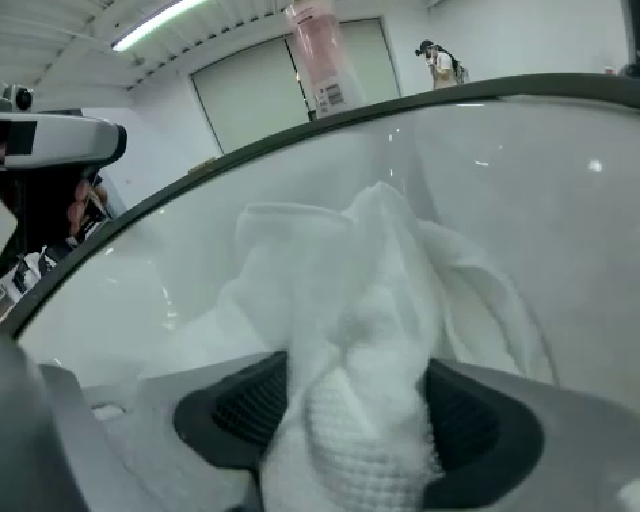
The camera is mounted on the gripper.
Give the depth of point (200, 121) relative to the camera. [m] 3.10
Find the depth of point (209, 94). [m] 2.97
Please determine how far apart point (267, 92) and point (185, 156) are. [m] 1.90
If I'm looking through this camera, how far away is point (185, 156)? [m] 3.37
Give me the direct distance from point (254, 92) to point (227, 125). [m] 0.76
Is point (240, 125) less than 5 meters from the camera? Write 1 for yes and 0 for no. 1
